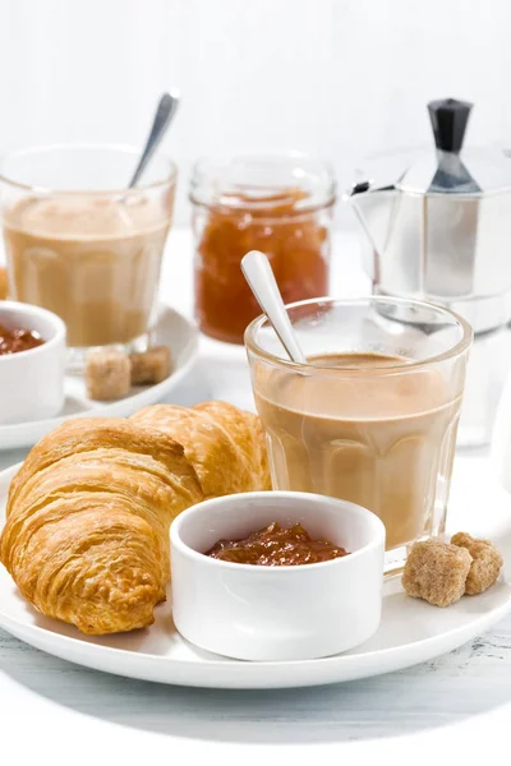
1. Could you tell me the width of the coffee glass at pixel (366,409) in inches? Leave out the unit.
3.0
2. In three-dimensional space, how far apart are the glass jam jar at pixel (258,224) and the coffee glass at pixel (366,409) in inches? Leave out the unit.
12.0
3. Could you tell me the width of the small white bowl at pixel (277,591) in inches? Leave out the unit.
2.7
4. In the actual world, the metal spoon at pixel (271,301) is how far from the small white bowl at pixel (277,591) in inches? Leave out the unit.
5.0
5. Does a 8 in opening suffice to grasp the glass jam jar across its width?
Yes
